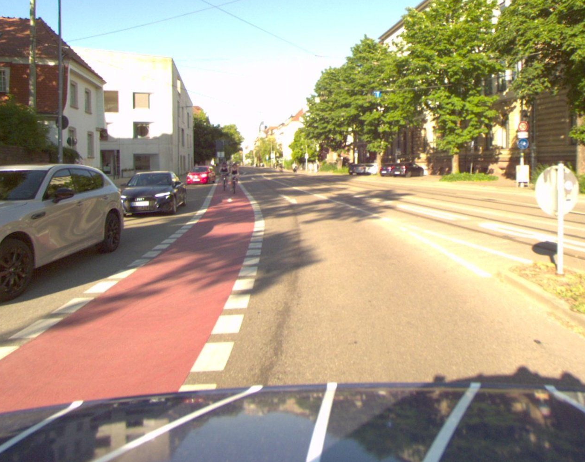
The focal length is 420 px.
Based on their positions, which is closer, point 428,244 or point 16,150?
point 428,244

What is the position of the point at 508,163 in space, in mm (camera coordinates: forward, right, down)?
(32119, 17567, -5368)

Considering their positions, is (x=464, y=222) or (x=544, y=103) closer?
(x=464, y=222)

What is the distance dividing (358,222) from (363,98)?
1315 inches

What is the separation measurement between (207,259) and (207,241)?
6.02ft

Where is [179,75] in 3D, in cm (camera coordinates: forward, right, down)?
(5377, -1420, -2001)

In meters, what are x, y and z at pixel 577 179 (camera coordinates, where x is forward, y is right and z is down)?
(18.37, 13.36, -2.36)

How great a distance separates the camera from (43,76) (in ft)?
84.5

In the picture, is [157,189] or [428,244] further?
[157,189]

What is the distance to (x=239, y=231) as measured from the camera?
1121 centimetres

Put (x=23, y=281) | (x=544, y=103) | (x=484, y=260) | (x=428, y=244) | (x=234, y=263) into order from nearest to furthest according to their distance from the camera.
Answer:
(x=23, y=281)
(x=484, y=260)
(x=234, y=263)
(x=428, y=244)
(x=544, y=103)

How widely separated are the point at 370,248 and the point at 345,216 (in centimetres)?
468

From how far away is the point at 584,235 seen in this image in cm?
868

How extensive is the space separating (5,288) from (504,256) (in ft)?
23.7

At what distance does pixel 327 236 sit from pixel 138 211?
6614 mm

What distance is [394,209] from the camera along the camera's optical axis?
14264 mm

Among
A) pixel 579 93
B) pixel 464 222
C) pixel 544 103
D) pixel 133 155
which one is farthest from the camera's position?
pixel 133 155

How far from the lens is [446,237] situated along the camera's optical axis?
8925mm

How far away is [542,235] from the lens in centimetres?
887

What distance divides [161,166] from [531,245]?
46136 mm

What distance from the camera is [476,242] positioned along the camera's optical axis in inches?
327

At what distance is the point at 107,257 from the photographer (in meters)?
8.32

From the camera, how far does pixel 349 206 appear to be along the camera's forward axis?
51.9ft
